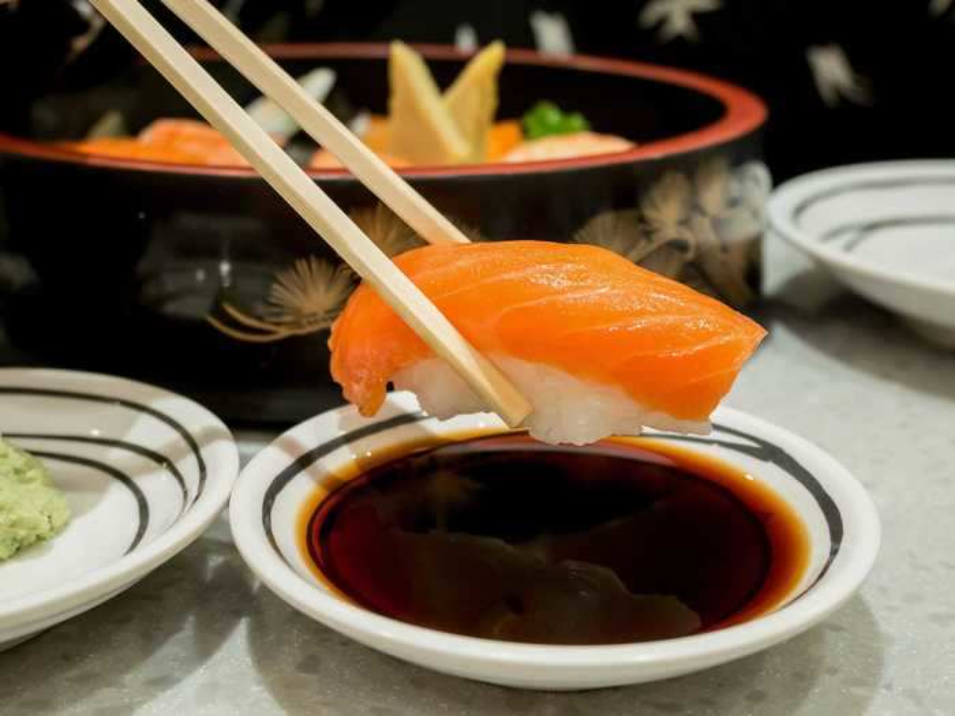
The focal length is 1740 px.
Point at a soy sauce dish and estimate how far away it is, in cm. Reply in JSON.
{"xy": [553, 540], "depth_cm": 28.8}
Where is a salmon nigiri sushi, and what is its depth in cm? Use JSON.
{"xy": [550, 340], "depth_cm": 27.0}
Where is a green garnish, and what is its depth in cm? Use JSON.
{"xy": [551, 120], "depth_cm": 43.3}
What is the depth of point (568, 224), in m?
0.337
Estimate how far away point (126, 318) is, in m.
0.340
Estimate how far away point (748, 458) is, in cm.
30.1
